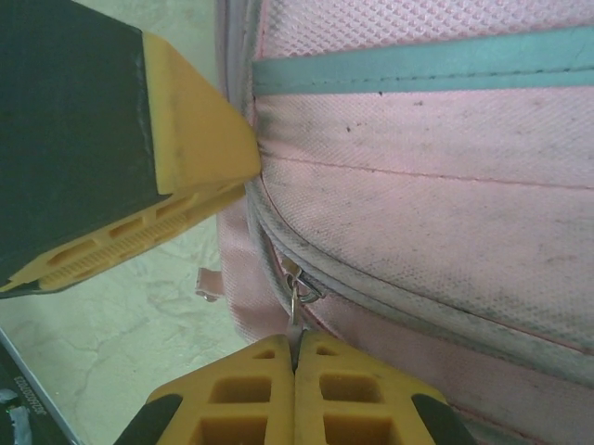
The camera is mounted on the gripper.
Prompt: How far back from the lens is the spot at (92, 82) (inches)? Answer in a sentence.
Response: The depth of the spot at (92, 82) is 2.7 in.

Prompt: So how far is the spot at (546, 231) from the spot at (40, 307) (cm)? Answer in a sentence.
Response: The spot at (546, 231) and the spot at (40, 307) are 34.4 cm apart.

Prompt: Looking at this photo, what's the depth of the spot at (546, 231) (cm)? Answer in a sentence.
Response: The spot at (546, 231) lies at roughly 8.3 cm from the camera.

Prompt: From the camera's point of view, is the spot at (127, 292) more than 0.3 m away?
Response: no

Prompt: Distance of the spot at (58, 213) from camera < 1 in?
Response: no

